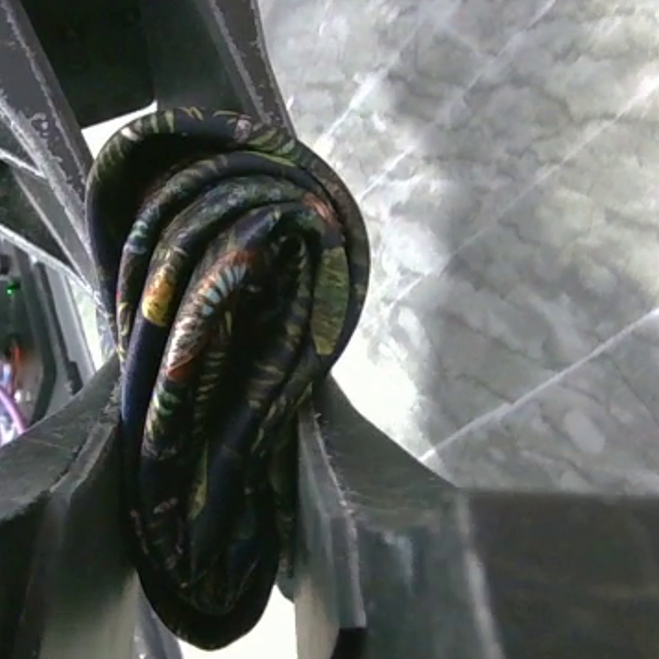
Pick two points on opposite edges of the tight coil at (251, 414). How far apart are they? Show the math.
True size ≈ 7.1 cm
Endpoints: (213, 114), (273, 583)
Size in pixels = √((273 - 213)² + (583 - 114)²) = 473 px
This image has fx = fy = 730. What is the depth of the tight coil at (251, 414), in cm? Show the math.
Depth = focal length · true size / size in pixels = 730 · 7.1 / 473 = 11.0 cm
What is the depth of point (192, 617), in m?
0.106
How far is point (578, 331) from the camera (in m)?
0.151
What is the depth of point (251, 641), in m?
0.253
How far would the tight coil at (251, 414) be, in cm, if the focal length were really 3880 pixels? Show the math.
Depth = focal length · true size / size in pixels = 3880 · 7.1 / 473 = 58.2 cm
